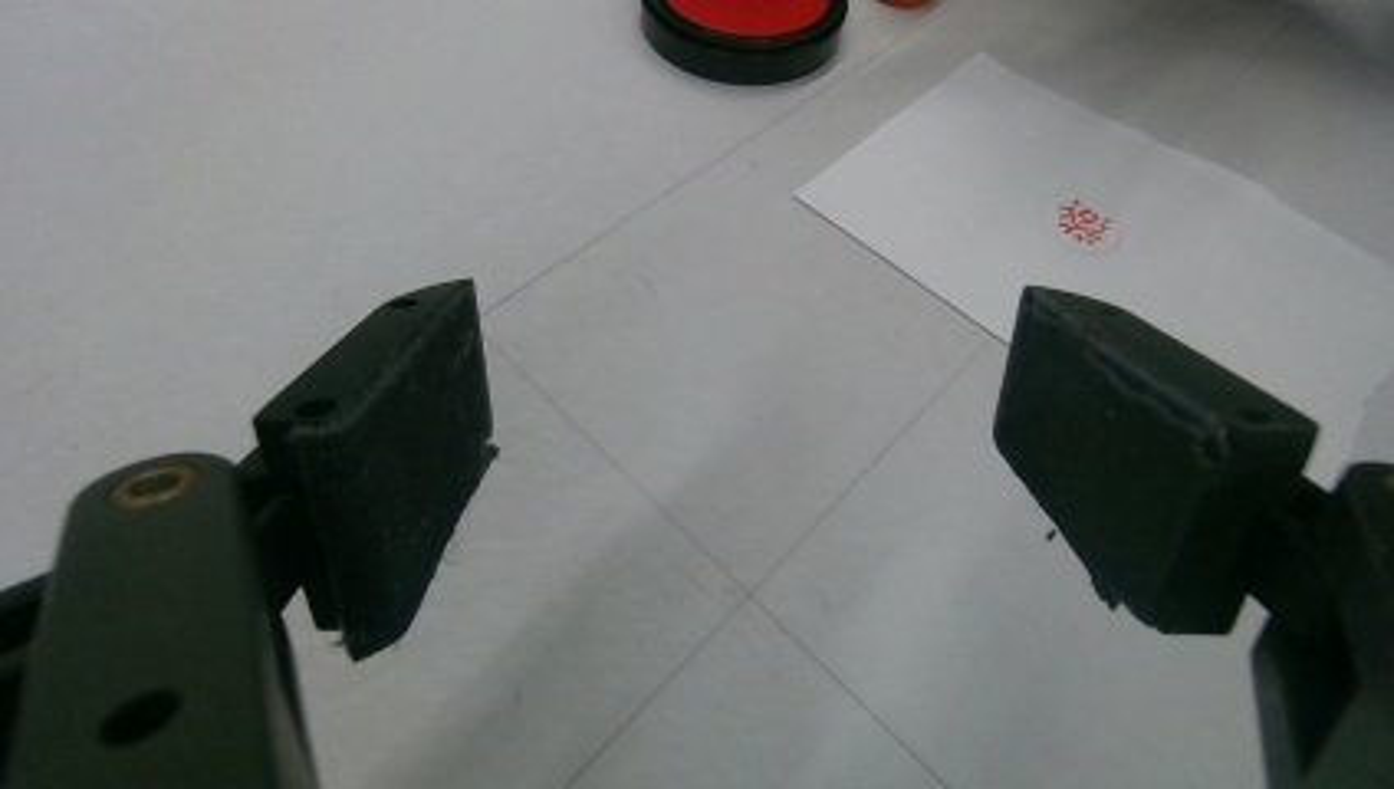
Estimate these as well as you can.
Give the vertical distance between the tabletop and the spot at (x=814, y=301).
Its height is 0.0 cm.
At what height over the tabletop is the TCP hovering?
The drop is 5.4 cm.
